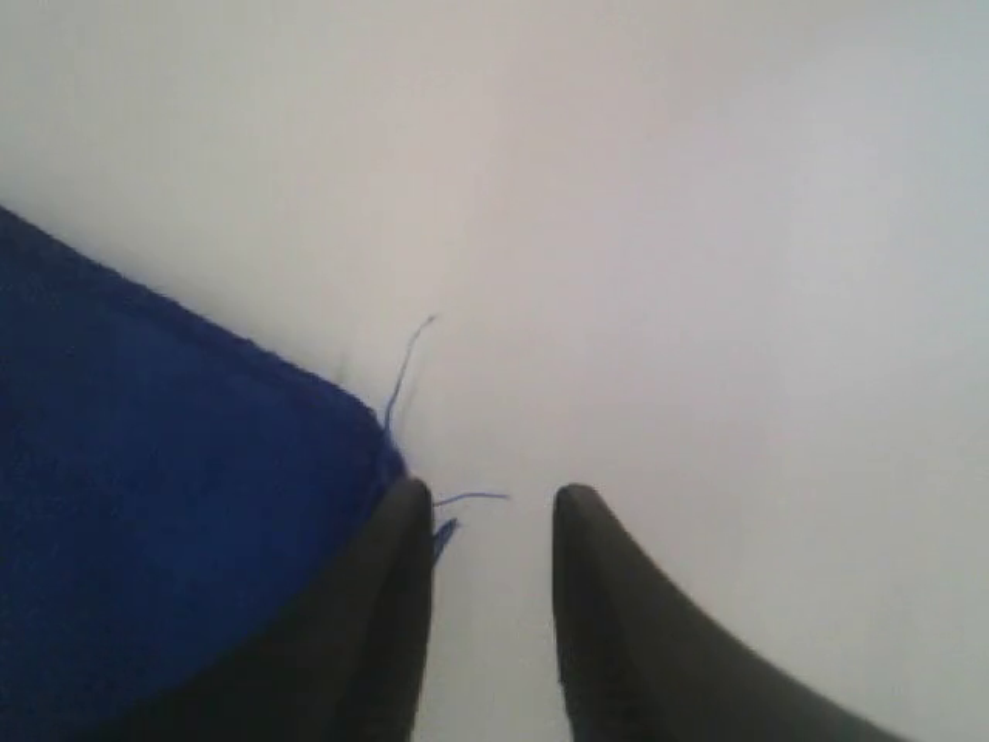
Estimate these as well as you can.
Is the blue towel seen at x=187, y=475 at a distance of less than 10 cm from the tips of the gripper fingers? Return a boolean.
true
